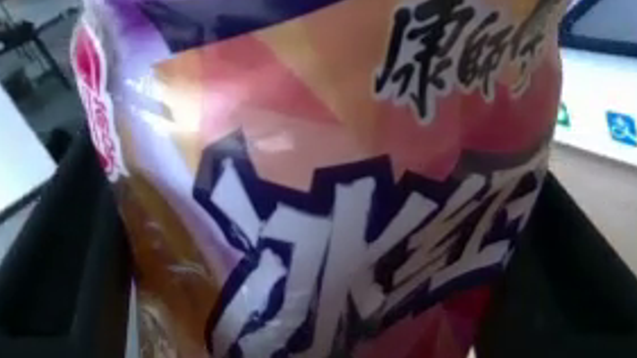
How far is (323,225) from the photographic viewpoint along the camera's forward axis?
7.5cm

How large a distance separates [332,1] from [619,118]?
34.2 cm

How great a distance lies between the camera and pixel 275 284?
7.9cm

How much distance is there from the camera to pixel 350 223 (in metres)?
0.075

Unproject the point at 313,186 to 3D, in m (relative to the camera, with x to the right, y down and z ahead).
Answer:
(-0.001, 0.001, 0.073)

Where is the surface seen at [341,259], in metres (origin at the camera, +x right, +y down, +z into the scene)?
(0.002, 0.008, 0.078)

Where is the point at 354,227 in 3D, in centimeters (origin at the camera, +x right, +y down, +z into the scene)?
(0.3, 0.5, 7.6)

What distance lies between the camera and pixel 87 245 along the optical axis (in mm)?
91

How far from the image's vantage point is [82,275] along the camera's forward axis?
87 mm

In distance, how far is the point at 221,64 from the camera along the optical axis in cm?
6.7

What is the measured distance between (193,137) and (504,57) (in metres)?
0.030

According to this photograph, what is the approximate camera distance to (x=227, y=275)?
0.261 feet

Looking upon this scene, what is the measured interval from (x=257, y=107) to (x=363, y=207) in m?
0.015

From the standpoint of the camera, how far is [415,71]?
0.069 metres

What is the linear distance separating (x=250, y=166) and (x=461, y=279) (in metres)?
0.030

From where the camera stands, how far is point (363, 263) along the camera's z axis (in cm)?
7.9

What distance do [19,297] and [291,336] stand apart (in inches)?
1.24

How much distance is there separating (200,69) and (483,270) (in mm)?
41
